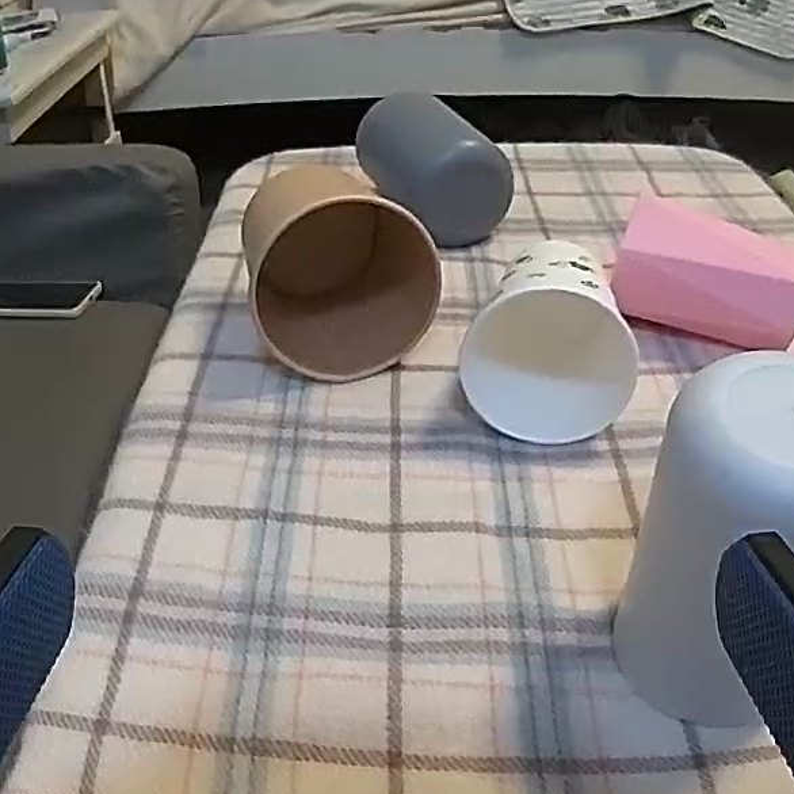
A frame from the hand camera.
Question: In the real world, how wide is the plain white cup at (546, 354) (centimeters)? Tell me briefly.
Answer: 7.2 centimetres or so.

Question: The grey cup at (419, 153) or the plain white cup at (546, 354), farther from camera? Tell me briefly.
Answer: The grey cup is the farther one.

Question: Distance from the plain white cup at (546, 354) to the grey cup at (419, 153) (centimeters)? Tell me briefly.
Answer: Roughly 18.7 centimetres in a straight line.

Question: Find the distance between the brown cup at (343, 268) and the camera. [centimeters] Tell me briefly.
Answer: That's 45.5 centimetres.

